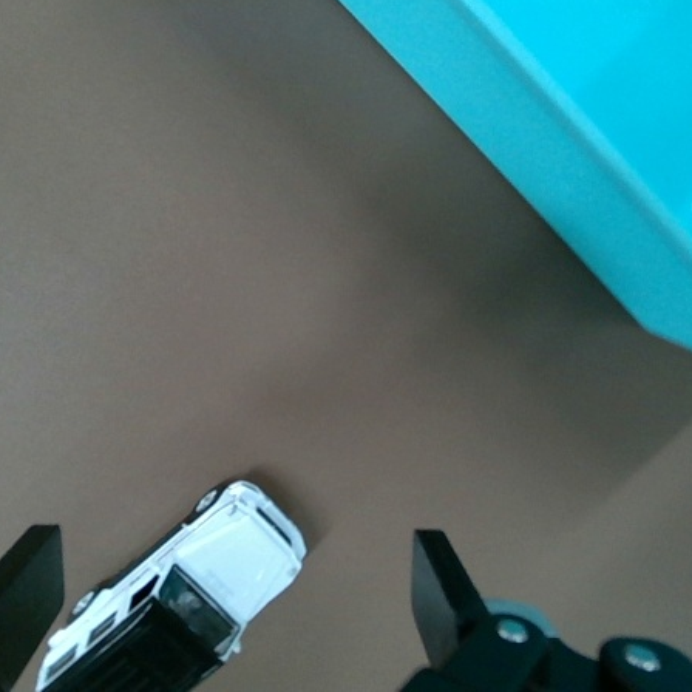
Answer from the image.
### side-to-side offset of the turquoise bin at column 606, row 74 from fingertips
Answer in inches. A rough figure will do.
right 6

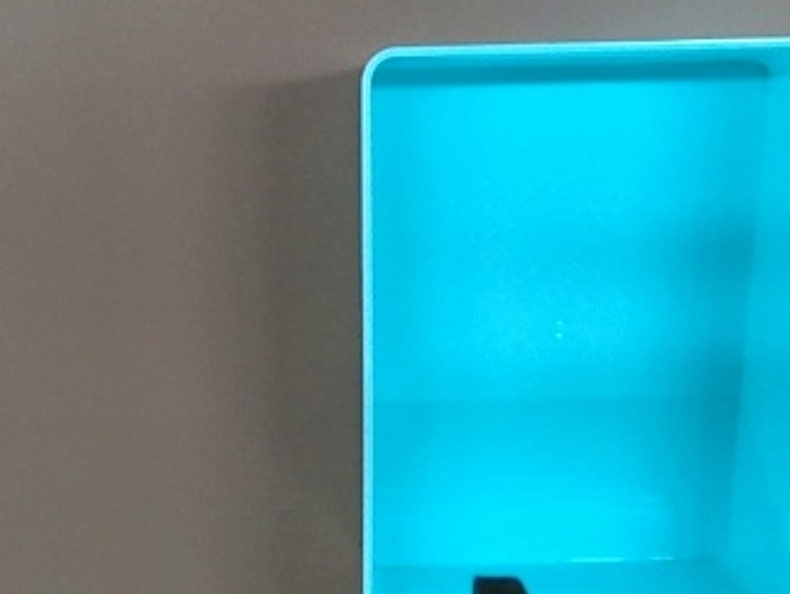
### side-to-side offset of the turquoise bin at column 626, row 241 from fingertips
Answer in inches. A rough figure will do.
right 9

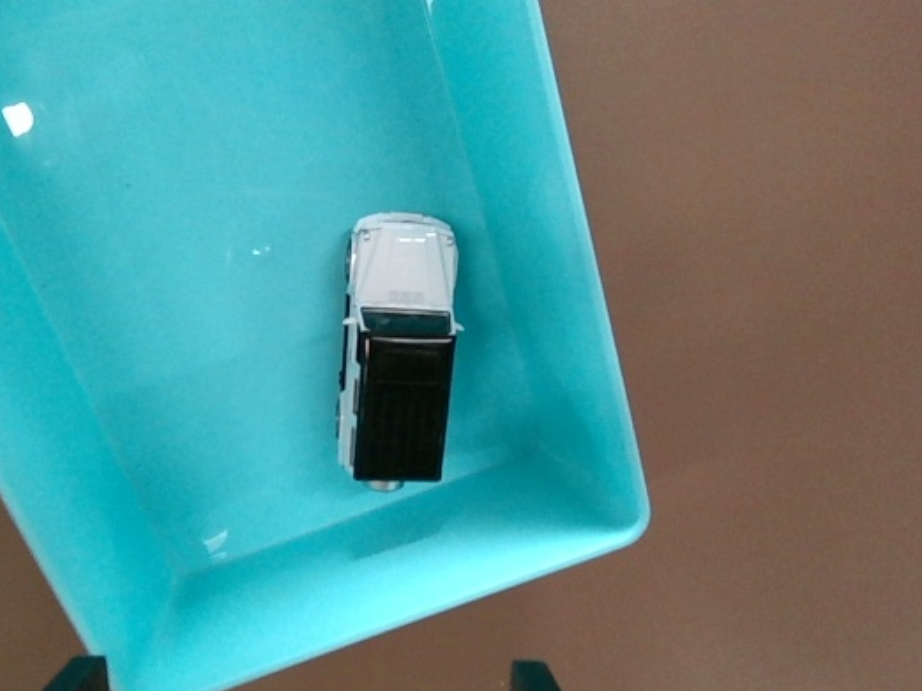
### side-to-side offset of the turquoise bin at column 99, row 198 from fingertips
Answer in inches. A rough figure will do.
left 4

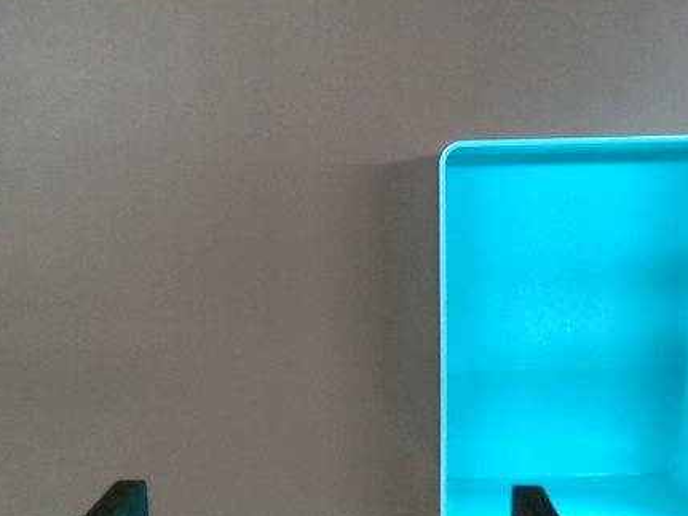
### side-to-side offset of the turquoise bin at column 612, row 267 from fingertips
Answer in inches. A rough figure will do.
right 9

